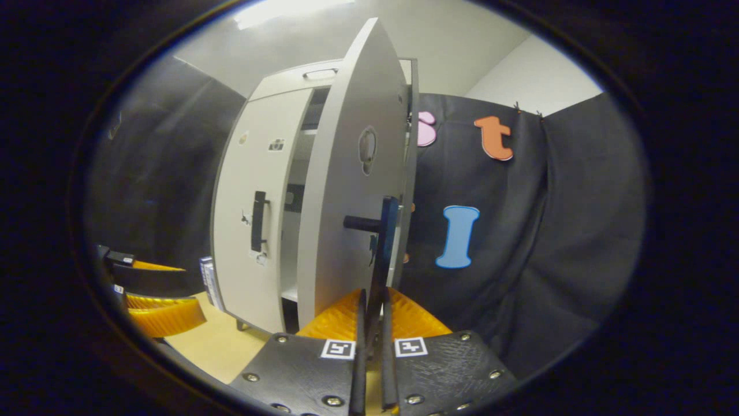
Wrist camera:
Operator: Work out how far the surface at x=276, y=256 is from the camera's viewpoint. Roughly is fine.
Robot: About 373 mm.
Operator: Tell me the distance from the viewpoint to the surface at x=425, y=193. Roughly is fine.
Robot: About 789 mm.
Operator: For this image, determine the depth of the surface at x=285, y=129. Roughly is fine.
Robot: About 380 mm.
